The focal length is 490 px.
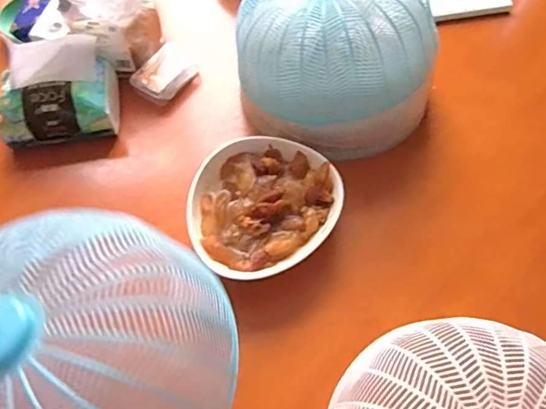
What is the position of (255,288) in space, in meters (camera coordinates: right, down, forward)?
(-0.018, 0.089, 0.518)

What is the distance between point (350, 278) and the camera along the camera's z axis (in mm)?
534

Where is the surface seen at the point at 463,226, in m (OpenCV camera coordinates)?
(0.217, 0.024, 0.556)

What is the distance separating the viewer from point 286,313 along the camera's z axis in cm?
51.3

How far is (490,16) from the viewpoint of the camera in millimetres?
736

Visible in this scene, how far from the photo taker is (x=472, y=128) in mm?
623

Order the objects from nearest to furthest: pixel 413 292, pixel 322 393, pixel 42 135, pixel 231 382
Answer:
1. pixel 231 382
2. pixel 322 393
3. pixel 413 292
4. pixel 42 135

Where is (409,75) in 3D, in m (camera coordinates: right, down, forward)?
(0.146, -0.138, 0.520)

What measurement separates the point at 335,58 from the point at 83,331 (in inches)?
14.14

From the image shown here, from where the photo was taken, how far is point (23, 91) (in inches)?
22.83

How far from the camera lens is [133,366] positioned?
0.318m

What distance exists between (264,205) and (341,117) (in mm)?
132

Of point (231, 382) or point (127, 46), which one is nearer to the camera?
point (231, 382)

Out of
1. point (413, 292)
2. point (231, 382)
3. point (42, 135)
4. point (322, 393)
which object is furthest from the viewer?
point (42, 135)

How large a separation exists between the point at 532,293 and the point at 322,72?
1.046 ft

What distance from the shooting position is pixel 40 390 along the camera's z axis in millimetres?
293

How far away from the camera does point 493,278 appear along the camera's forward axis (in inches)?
20.44

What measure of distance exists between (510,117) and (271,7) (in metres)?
0.346

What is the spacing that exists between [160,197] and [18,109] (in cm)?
19.5

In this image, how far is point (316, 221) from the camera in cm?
52.4

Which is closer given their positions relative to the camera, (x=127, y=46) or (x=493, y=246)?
(x=493, y=246)

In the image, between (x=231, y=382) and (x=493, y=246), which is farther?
(x=493, y=246)

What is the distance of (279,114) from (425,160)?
0.191m
